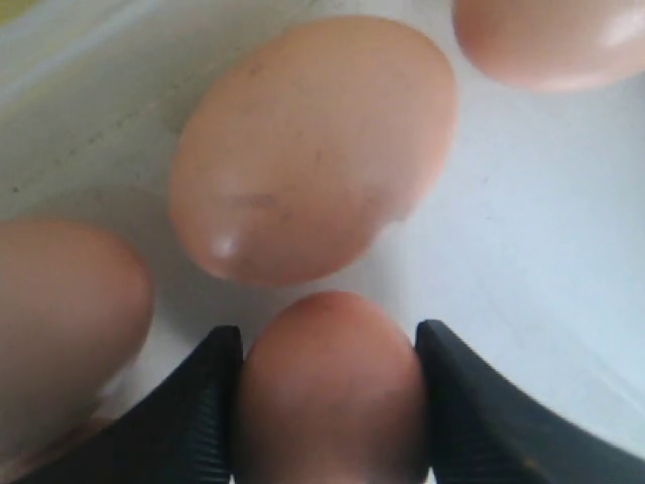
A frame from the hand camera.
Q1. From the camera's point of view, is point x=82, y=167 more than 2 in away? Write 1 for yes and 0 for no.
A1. 1

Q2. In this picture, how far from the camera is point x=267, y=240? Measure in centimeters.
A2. around 8.3 cm

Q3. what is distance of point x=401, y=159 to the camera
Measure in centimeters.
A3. around 8.3 cm

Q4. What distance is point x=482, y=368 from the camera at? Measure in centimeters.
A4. around 9.3 cm

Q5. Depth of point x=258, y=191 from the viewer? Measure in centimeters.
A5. around 8.1 cm

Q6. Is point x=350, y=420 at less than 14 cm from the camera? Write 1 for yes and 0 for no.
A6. 1

